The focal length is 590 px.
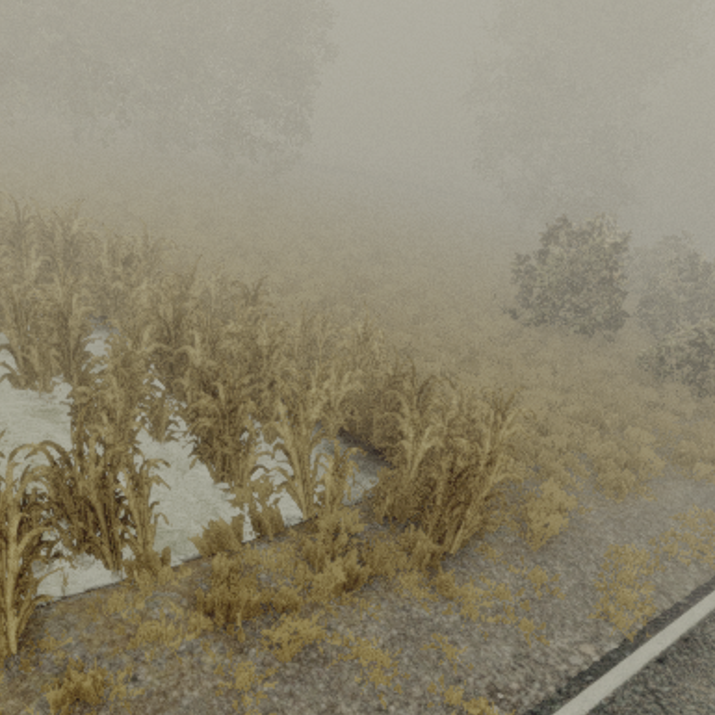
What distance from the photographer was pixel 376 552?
265 inches

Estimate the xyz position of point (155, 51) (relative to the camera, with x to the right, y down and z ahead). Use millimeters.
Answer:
(-9261, -13653, 28306)

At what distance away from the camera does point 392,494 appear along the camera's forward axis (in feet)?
26.5

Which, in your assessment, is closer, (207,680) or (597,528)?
(207,680)

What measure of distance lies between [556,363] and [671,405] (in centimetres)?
304

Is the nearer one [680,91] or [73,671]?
[73,671]

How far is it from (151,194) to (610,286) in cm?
1726

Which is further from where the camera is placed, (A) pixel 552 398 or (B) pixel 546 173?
(B) pixel 546 173

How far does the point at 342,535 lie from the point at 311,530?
0.85 m

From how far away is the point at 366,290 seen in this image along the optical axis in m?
19.5

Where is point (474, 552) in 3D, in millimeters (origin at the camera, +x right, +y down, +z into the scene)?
(1562, 2652, 7839)

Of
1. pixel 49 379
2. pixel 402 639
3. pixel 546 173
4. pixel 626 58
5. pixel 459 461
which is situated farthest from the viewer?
pixel 546 173

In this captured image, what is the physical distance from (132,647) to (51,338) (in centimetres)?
618

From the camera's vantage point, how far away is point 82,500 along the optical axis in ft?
19.8

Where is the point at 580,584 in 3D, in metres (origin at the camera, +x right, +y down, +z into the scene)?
(2.95, 3.05, 7.79)

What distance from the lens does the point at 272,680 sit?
5.13 metres

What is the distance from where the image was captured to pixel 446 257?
28843 millimetres

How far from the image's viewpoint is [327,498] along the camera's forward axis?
7029mm

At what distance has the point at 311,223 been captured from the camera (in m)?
27.4

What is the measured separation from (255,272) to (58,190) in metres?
9.76

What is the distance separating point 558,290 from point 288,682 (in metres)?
15.8

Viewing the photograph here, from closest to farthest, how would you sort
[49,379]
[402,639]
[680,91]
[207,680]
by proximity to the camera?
[207,680] < [402,639] < [49,379] < [680,91]

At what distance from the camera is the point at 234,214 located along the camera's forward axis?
2600cm
